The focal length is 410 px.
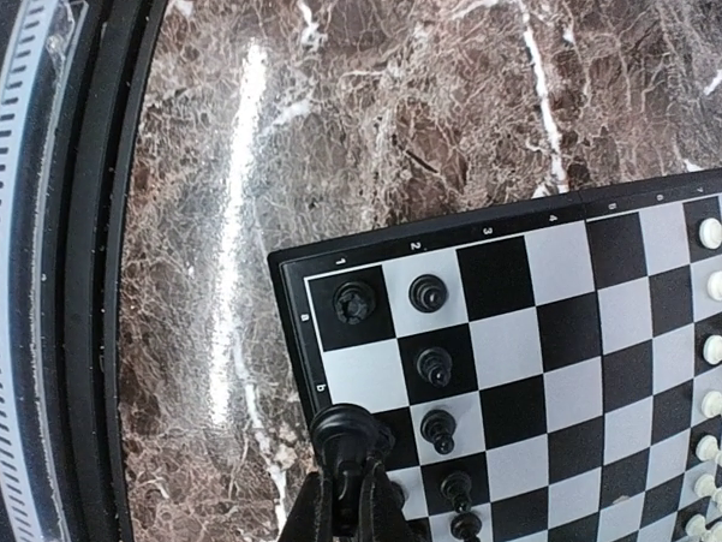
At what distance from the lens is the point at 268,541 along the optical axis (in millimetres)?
198

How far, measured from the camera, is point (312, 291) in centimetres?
17.1

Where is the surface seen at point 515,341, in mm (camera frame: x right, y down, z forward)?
(68, 31, 171)

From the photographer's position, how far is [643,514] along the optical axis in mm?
178

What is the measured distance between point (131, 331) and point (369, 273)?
0.420ft

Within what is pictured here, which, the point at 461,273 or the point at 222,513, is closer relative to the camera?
the point at 461,273

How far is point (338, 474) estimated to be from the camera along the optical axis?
0.085m

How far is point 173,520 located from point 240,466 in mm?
68

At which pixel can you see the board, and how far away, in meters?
(533, 215), 0.168 meters

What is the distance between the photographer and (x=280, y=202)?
18.5cm

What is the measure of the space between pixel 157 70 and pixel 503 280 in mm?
200

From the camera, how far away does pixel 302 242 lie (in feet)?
0.611

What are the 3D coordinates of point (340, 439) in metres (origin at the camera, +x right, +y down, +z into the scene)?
(-0.005, 0.040, 0.094)

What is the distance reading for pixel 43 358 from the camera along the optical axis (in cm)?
19.1

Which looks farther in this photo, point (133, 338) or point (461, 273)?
point (133, 338)

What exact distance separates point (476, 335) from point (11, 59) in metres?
0.326

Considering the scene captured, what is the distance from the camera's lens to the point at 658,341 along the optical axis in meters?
0.170
